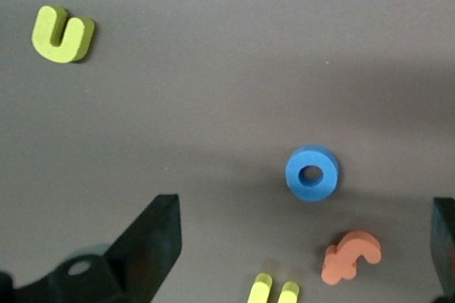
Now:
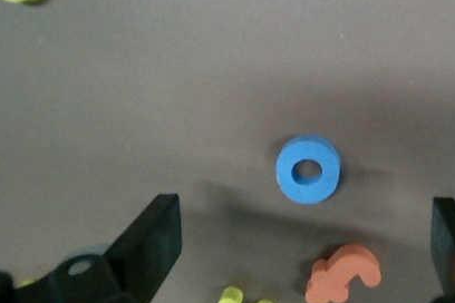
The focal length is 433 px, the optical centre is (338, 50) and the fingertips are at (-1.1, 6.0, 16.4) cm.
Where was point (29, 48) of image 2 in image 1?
[79, 98]
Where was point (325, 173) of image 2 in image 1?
[326, 175]
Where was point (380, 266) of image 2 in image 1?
[381, 247]
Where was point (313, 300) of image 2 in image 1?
[328, 278]
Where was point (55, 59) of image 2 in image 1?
[100, 104]
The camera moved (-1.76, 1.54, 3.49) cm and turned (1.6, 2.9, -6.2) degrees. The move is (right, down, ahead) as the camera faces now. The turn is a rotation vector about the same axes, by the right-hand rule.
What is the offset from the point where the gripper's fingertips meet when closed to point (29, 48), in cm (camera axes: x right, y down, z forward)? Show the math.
Same point in image 1: (79, 98)
Lens distortion: small
Without the rotation = (79, 98) rotated by (-1.6, -2.9, 6.2) degrees = (43, 82)
Disparity in y = 82 − 48 = 34 px
Pixels from centre = 82 − 50 = 32 px
Depth = (focal length × move down − pixels from centre × move ahead) ÷ disparity = (433 × 1.54 − 32 × 3.49) ÷ 34 = (666.82 − 111.68) ÷ 34 = 555.14 ÷ 34 = 16.3 cm
Right of the camera ≈ -11.8 cm
Down from the camera ≈ -0.1 cm
Offset = (right, down, depth) − fingertips = (-11.8, -0.1, 16.3) − (-1.1, 6.0, 16.4) = (-10.7, -6.1, -0.1) cm
Between the fingers? no
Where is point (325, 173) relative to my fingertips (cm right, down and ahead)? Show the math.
Same point in image 1: (326, 175)
Lens distortion: small
Without the rotation = (326, 175) rotated by (-1.6, -2.9, 6.2) degrees = (290, 185)
Disparity in x = 290 − 325 = -35 px
Pixels from centre = 290 − 338 = -48 px
Depth = (focal length × move right − pixels from centre × move ahead) ÷ disparity = (433 × (-1.76) − (-48) × 3.49) ÷ (-35) = (-762.08 − (-167.52)) ÷ (-35) = -594.56 ÷ (-35) = 17.0 cm
Right of the camera = (x − centre x) × depth ÷ focal length = (325 − 338) × 17.0 ÷ 433 = -0.5 cm
Down from the camera = (y − centre y) × depth ÷ focal length = (173 − 50) × 17.0 ÷ 433 = 4.8 cm
Offset = (right, down, depth) − fingertips = (-0.5, 4.8, 17.0) − (-1.1, 6.0, 16.4) = (0.6, -1.2, 0.6) cm
Between the fingers? maybe
